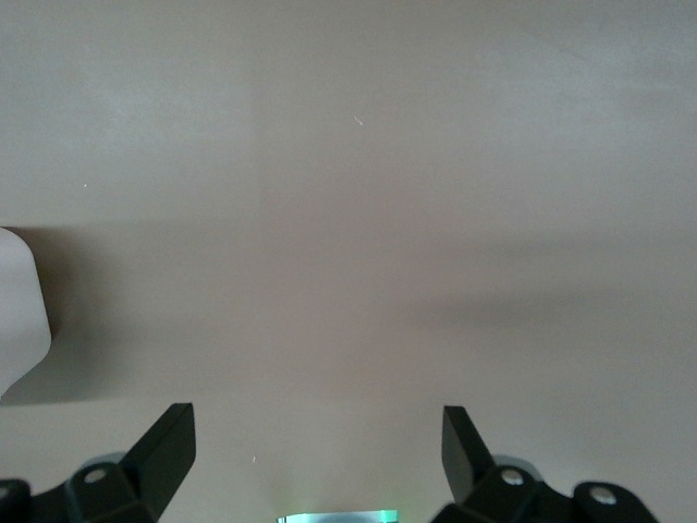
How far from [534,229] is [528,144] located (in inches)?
4.41

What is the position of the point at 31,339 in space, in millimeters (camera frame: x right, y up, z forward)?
(-397, -94, 517)

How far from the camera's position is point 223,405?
2.017ft

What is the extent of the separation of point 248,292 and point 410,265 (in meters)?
0.222

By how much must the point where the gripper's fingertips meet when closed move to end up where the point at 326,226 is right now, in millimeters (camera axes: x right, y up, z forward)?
(-22, 109, 393)

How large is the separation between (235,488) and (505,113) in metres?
0.667

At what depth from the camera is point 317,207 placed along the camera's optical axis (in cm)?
55.1

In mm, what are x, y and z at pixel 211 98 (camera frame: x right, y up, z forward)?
(-171, 202, 515)

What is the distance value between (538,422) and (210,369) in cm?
49.5

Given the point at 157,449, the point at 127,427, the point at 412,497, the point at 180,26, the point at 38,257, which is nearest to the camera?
the point at 157,449

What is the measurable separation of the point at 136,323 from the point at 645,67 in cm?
74.3

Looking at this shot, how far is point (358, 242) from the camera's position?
563 mm

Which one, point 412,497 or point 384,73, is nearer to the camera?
point 384,73

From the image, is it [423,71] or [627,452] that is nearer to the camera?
[423,71]

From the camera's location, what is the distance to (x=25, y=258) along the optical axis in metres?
0.513

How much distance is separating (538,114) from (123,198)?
21.31 inches

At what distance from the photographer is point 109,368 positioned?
1.953ft

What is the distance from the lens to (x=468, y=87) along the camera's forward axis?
521 millimetres

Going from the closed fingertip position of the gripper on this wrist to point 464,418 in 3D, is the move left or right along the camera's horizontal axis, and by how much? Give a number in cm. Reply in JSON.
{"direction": "right", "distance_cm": 4.8}

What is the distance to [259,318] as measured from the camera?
0.584 meters

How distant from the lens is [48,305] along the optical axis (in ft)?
1.865

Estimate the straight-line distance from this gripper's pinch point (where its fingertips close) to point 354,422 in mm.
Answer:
497

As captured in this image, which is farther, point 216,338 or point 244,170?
point 216,338

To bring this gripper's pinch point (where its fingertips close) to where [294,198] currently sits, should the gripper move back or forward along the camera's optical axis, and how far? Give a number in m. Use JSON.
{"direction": "forward", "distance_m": 0.383}

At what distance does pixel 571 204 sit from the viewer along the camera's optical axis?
1.837ft

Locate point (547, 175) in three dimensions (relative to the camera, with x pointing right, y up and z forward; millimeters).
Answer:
(257, 114, 550)

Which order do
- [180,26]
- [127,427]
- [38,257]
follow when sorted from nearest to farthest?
[180,26]
[38,257]
[127,427]
